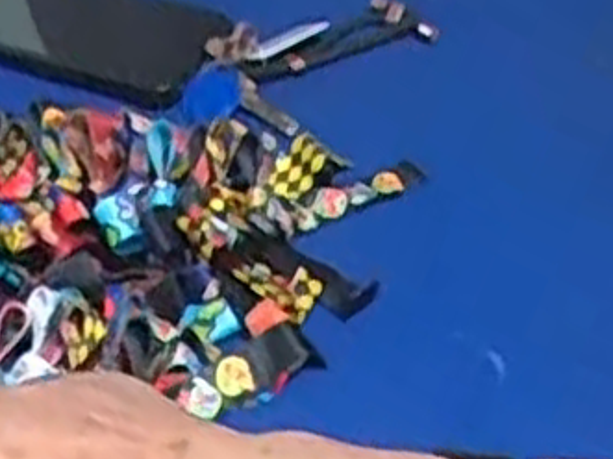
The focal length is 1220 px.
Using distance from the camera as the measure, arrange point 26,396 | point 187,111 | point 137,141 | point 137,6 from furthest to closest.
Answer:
point 137,6 → point 187,111 → point 137,141 → point 26,396

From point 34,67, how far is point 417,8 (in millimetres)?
226

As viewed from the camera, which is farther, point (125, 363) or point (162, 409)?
point (125, 363)

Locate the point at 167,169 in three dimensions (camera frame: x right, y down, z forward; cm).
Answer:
(-6.5, -2.8, 58.0)

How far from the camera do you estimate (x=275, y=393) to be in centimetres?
50.1

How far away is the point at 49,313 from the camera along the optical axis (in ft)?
1.634

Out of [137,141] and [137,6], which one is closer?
[137,141]

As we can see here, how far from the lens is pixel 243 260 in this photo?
0.561 metres

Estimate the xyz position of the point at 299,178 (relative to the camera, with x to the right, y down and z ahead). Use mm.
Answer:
(-3, -25, 599)

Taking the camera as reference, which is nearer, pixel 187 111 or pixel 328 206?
pixel 328 206

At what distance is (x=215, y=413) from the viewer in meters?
0.491

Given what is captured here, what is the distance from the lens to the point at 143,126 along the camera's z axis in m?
0.579

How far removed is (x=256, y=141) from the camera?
0.578m

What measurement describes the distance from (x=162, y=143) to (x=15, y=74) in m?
0.167

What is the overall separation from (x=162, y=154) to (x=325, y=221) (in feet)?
0.271

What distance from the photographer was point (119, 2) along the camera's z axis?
28.30 inches

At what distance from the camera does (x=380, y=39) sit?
28.41 inches

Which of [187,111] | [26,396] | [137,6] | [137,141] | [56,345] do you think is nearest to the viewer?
[26,396]

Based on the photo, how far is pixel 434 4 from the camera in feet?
2.490

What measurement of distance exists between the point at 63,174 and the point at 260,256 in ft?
0.331

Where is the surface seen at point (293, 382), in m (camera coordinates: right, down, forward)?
(-0.005, 0.063, 0.506)

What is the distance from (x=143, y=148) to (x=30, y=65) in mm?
158

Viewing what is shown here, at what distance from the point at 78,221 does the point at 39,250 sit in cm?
2.1
